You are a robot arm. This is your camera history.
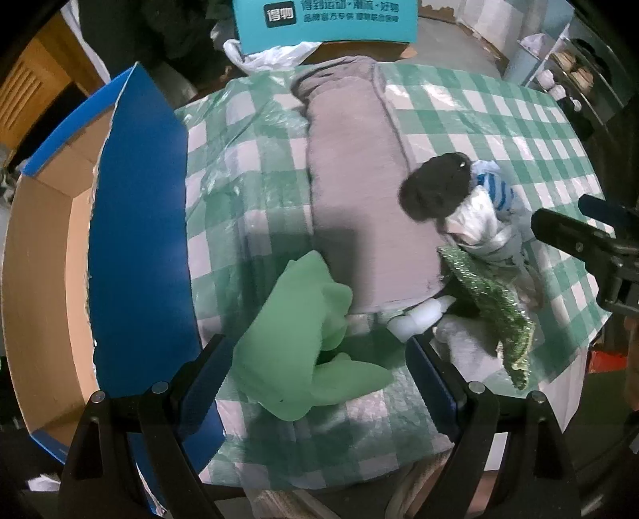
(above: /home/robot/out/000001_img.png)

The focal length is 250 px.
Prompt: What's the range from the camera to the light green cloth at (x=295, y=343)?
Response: 107 mm.

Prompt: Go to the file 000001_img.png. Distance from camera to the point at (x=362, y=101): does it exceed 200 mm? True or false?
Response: False.

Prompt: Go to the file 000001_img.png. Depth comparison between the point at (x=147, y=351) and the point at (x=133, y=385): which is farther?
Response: The point at (x=147, y=351).

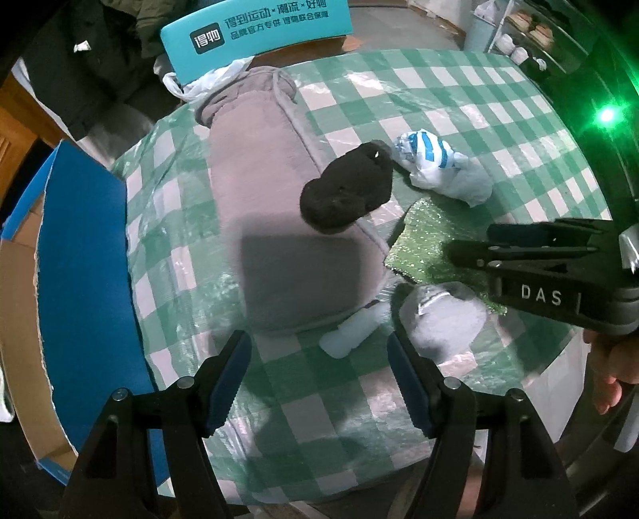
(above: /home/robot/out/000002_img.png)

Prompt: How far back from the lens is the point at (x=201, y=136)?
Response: 195 mm.

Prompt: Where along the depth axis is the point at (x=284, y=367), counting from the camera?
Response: 163 mm.

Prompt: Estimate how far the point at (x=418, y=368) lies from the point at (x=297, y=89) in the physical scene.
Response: 267 mm.

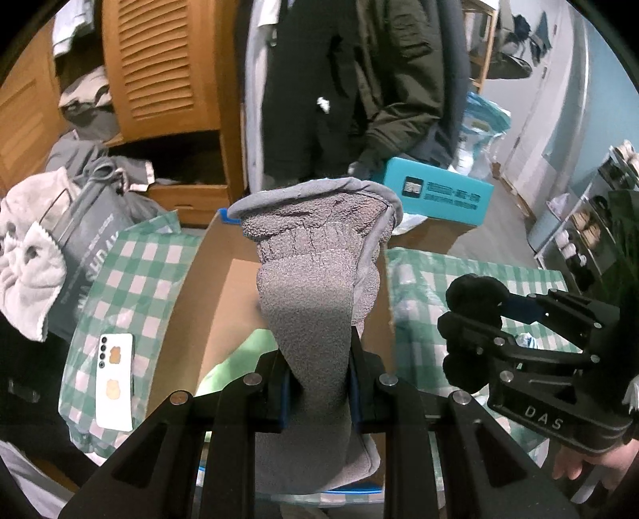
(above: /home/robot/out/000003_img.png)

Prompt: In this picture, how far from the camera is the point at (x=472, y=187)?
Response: 535 mm.

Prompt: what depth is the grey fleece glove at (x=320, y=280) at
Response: 92 mm.

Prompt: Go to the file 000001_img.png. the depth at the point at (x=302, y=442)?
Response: 149 mm.

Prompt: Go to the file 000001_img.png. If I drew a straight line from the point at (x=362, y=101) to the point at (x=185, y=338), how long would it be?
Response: 217 mm.

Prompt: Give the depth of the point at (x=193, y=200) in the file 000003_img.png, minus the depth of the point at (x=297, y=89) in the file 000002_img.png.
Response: 556 mm.

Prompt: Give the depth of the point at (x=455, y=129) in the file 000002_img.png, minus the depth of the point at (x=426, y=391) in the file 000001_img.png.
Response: 126 mm.

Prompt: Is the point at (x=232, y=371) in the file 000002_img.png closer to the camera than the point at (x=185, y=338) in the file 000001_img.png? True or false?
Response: True.

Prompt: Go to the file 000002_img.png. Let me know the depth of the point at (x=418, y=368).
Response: 80 mm.

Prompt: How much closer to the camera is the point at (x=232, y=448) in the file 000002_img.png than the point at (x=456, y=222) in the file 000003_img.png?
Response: 467 mm.

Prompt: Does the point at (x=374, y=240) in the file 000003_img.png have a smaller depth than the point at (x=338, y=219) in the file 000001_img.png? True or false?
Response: True.

